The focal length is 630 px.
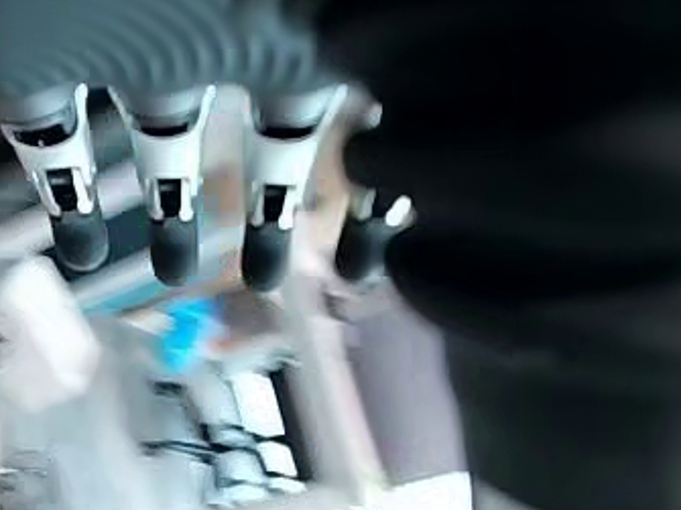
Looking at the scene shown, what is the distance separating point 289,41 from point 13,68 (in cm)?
3.4

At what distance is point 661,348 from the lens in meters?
0.065

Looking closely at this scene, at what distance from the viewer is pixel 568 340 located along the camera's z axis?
6.7cm

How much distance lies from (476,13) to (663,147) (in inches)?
0.77

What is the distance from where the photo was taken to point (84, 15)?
6.9cm

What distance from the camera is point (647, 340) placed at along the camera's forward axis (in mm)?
65

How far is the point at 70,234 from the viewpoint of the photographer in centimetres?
15.3

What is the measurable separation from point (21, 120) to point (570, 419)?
90mm

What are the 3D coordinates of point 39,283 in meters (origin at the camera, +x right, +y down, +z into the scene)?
(-0.533, 0.046, 1.080)

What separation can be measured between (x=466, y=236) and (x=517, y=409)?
0.104 feet

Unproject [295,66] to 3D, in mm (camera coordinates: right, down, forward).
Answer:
(-5, -20, 73)

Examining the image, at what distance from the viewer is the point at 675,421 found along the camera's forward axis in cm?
8.0

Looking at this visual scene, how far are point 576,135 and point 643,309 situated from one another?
1.8 cm

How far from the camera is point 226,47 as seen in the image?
72 millimetres

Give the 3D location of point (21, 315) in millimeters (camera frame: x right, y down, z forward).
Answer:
(-546, 99, 1030)

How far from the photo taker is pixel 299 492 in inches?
35.07

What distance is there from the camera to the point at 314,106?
3.96 inches
